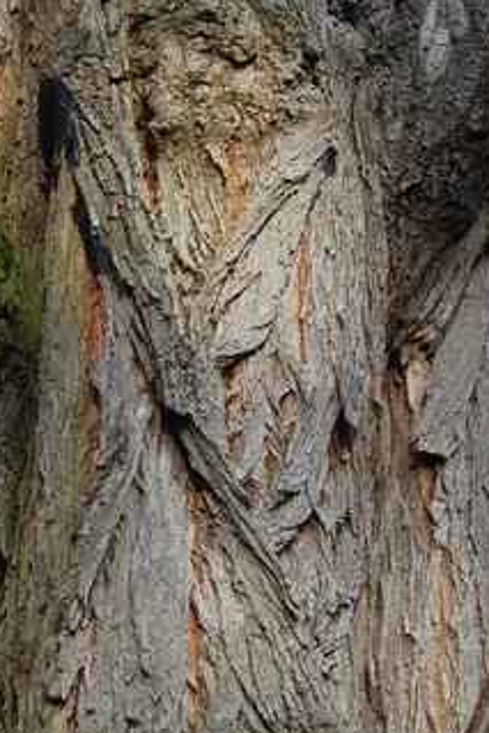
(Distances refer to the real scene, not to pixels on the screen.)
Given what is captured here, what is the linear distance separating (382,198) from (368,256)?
8 cm

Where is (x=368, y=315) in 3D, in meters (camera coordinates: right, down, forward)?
(0.15, -0.06, 1.98)

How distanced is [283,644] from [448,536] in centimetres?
33

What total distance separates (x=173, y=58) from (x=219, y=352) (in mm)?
353

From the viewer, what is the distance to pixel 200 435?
182cm

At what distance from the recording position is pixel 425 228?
205cm

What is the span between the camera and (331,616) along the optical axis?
1831mm

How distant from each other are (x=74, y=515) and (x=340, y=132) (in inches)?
21.7

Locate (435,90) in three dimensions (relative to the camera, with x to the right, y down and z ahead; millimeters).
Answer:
(232, -335, 2019)

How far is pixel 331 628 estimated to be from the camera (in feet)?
5.99

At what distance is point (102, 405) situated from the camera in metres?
1.87

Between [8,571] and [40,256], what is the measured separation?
0.42 metres

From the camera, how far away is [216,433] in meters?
1.82

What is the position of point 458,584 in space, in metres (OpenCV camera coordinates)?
(0.26, 0.26, 2.00)

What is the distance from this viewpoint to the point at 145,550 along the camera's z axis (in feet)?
5.90

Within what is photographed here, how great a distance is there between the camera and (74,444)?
1.88 metres

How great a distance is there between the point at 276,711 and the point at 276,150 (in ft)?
2.10

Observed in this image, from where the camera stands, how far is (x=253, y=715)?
1736 mm
